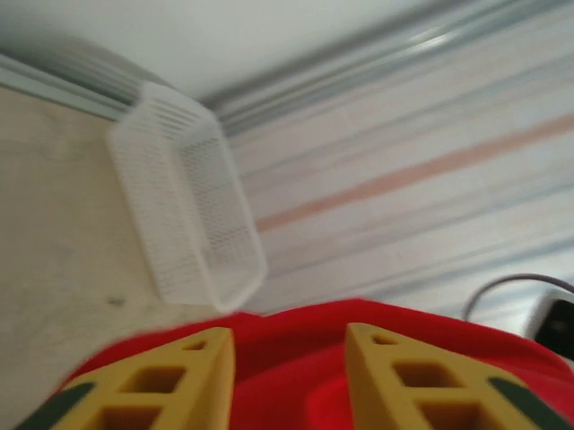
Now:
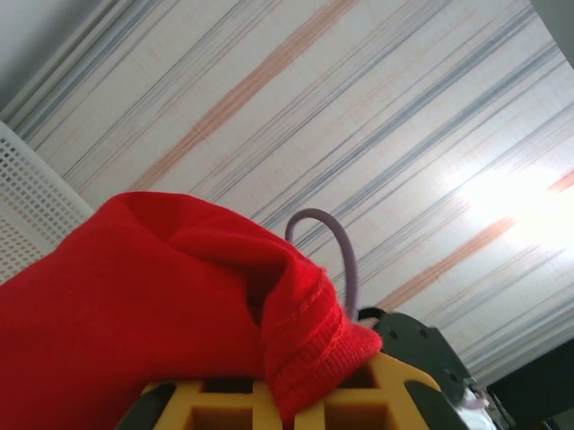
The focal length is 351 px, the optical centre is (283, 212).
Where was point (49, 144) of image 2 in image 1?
[232, 152]
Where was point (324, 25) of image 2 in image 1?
[510, 146]
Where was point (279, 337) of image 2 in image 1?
on the gripper
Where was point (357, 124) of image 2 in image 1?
[507, 239]
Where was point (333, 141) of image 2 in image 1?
[479, 245]
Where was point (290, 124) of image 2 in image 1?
[445, 215]
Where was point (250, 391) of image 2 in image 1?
on the gripper
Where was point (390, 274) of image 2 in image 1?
hidden
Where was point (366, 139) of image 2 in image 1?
[511, 254]
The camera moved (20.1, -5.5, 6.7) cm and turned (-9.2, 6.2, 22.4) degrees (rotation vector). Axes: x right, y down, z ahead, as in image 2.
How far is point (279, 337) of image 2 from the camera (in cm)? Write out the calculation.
Same point in image 1: it moves with the camera, so can't triangulate
Depth by eye ~ 6.1 cm
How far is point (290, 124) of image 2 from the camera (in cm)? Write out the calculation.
Same point in image 1: (445, 215)
Lens distortion: small
Without the rotation = (445, 215) rotated by (9.2, -6.2, -22.4) degrees = (384, 107)
Parallax in x = 384 - 290 = 94 px
Pixels from centre = 384 - 283 = 101 px
Depth = (focal length * move right - pixels from centre * move ahead) / parallax = (351 * 20.1 - 101 * 6.7) / 94 = (7055.1 - 676.7) / 94 = 6378.4 / 94 = 67.9 cm
